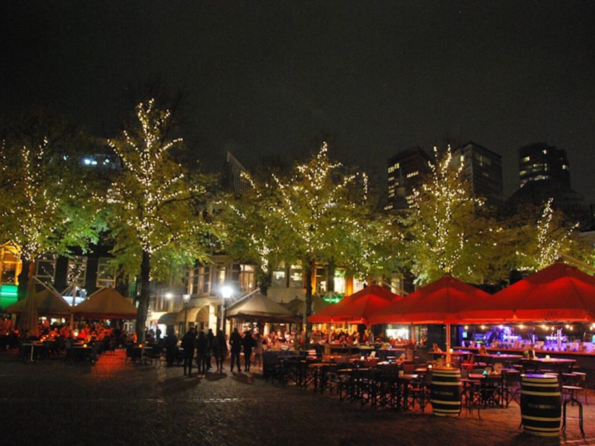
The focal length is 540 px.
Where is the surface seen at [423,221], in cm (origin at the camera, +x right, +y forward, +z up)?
(746, 3223, 8)

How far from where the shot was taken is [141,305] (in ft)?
89.0

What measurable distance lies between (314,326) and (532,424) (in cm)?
3393

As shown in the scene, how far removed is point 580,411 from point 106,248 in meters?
44.1

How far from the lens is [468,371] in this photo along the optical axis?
14.5 meters

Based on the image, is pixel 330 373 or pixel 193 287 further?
pixel 193 287

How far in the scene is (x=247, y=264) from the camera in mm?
39296

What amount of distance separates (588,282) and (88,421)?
1068cm

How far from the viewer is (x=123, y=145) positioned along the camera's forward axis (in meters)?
27.8

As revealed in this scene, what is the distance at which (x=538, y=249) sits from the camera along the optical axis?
37676mm

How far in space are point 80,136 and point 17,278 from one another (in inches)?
577

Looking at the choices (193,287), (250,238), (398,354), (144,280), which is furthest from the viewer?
(193,287)

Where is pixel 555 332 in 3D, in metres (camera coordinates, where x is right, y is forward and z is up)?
(13.97, 29.35, -5.95)

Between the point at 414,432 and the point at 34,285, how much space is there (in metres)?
19.7

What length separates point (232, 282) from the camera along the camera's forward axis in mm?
40624

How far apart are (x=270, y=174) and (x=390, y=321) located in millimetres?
21110

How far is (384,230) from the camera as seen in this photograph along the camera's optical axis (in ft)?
107

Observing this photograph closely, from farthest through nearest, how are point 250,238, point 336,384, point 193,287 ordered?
1. point 193,287
2. point 250,238
3. point 336,384

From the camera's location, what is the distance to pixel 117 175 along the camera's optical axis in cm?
3000

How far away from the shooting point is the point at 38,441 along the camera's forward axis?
8.24 meters

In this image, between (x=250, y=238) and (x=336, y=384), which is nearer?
(x=336, y=384)

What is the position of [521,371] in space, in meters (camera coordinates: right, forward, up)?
(6.75, 16.28, -4.47)

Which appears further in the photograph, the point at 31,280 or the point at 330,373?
the point at 31,280
